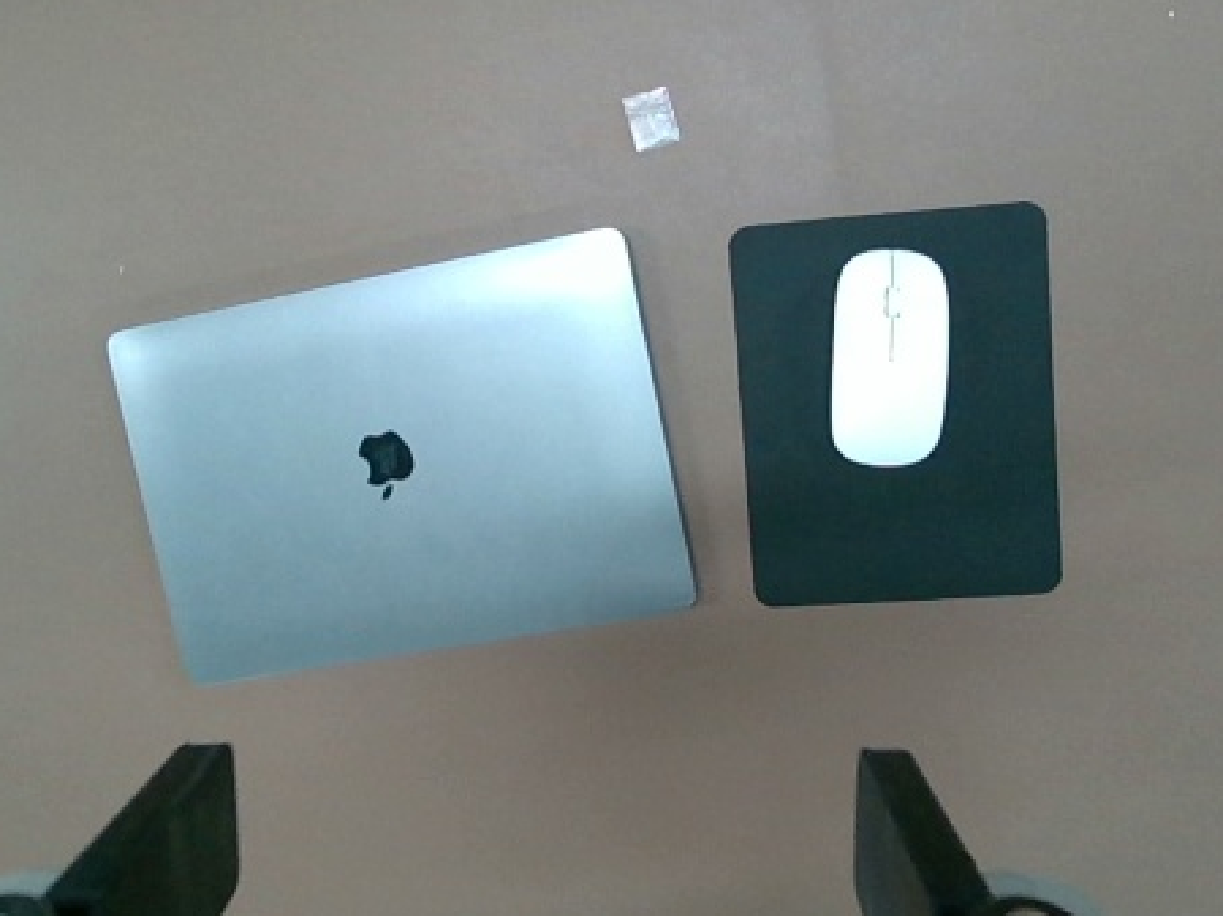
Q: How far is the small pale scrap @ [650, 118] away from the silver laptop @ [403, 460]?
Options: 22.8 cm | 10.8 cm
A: 22.8 cm
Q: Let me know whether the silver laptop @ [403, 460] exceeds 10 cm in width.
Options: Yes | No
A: Yes
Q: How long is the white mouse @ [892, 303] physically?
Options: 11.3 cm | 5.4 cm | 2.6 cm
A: 11.3 cm
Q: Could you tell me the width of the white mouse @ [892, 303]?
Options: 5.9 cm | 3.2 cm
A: 5.9 cm
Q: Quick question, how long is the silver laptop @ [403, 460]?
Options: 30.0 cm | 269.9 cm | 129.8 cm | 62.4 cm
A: 30.0 cm
